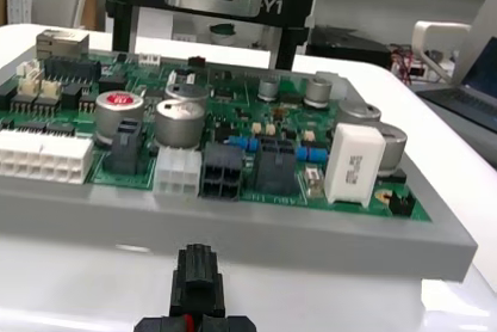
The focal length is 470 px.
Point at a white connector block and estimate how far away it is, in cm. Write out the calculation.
Position in the image: (172, 171)
Edges: (155, 169), (200, 174)
Apparent size = √((200 - 155)² + (174 - 169)²) = 45 px
Physical size ≈ 1.5 cm
Depth = focal length × physical size / apparent size = 470 × 1.5 / 45 = 15.7 cm
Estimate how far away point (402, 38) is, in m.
2.892
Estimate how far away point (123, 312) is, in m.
0.163
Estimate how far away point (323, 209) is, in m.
0.154
